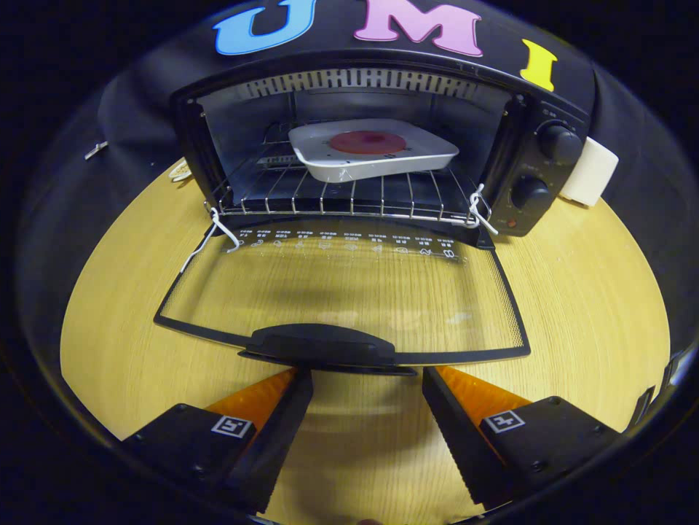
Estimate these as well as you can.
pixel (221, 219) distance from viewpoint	0.202 meters
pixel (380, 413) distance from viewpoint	0.130 meters
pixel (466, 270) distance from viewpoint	0.202 meters
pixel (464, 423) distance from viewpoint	0.067 meters
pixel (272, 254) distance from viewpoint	0.216 meters
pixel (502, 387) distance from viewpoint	0.131 meters
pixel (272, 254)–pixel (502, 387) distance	0.239 meters
